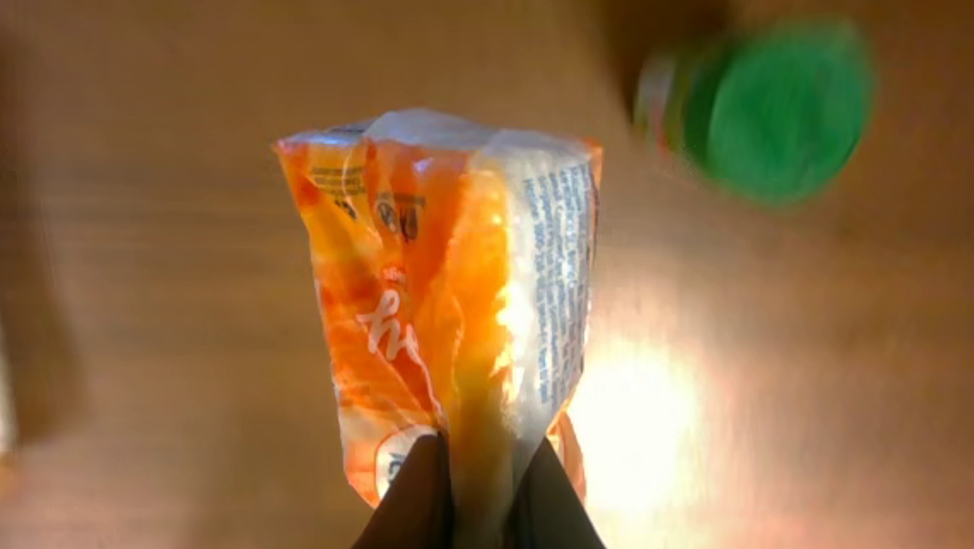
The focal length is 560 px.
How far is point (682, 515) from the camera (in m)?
0.394
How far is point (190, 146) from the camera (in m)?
0.276
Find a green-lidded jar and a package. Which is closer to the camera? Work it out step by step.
Green-lidded jar: at (754, 103), depth ≈ 21.1 cm
Package: at (453, 312), depth ≈ 7.4 cm
Depths: 7.4 < 21.1
Answer: package
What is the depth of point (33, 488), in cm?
33.1
